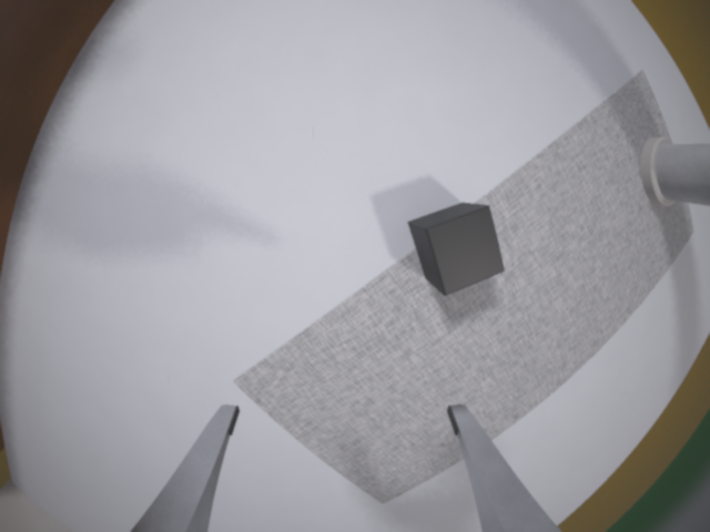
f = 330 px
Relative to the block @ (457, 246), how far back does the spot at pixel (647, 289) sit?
approximately 9.4cm
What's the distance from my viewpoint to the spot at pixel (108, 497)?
approximately 32.9cm
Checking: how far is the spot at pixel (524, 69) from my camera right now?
approximately 24.7cm
